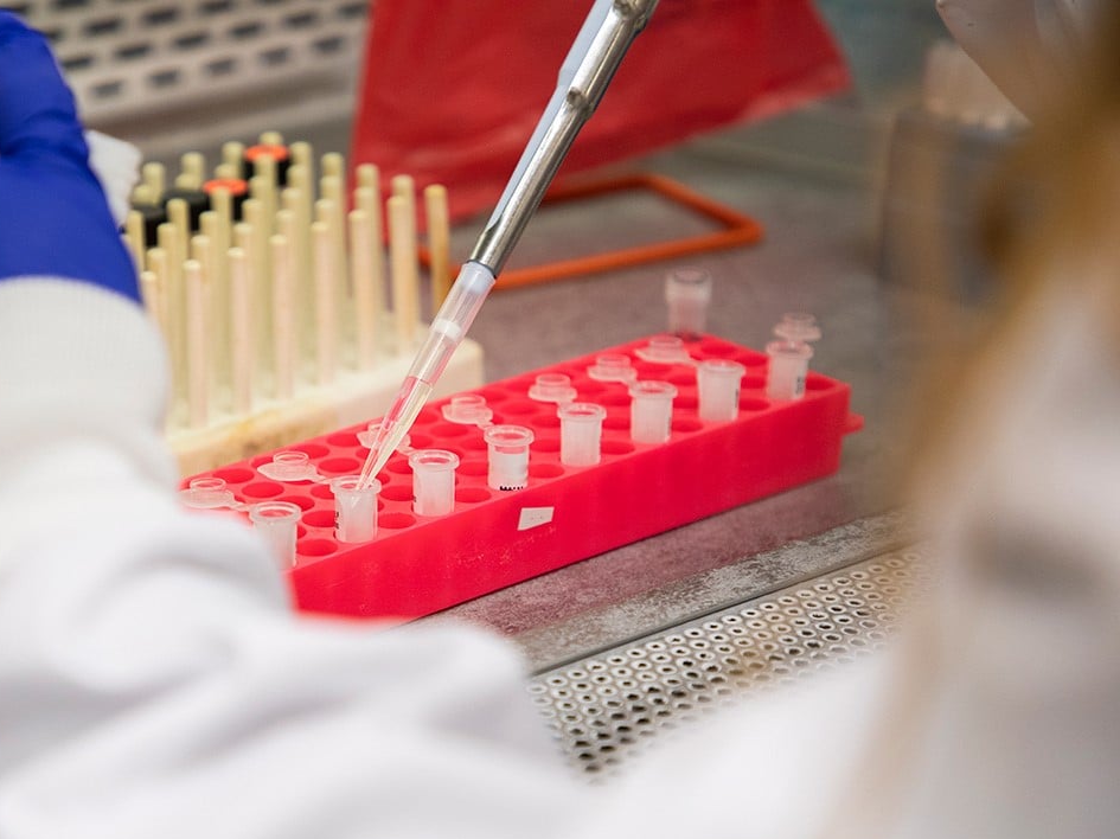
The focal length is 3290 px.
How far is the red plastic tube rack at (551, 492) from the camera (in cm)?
76.7
